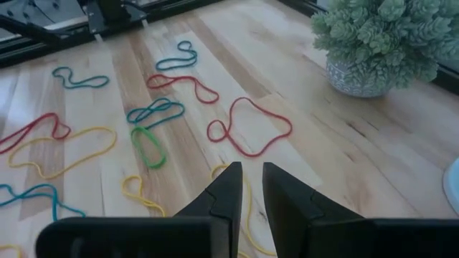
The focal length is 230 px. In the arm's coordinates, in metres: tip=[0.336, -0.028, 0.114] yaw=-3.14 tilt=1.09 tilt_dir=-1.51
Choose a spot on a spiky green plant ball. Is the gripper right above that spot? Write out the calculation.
Spiky green plant ball: pixel (391, 36)
Spot straight below the gripper: (256, 248)
Offset right in the image: about 0.142 m
Offset up in the image: about 0.160 m
Image right, in the arm's axes = (cos(yaw), sin(yaw)) = (cos(-3.14), sin(-3.14)) = (-1.000, -0.002)
Image up, in the arm's axes = (-sin(yaw), cos(yaw)) = (0.002, -1.000)
Move = offset right * image right + offset up * image up = 0.142 * (-1.000, -0.002) + 0.160 * (0.002, -1.000) = (-0.142, -0.160) m
Goal = tip + move = (0.336, -0.028) + (-0.142, -0.160) = (0.194, -0.188) m
Length of the move = sqrt((-0.142)^2 + (-0.160)^2) = 0.214 m
Lined up (within 0.02 m)? 0.214 >= 0.02, so no
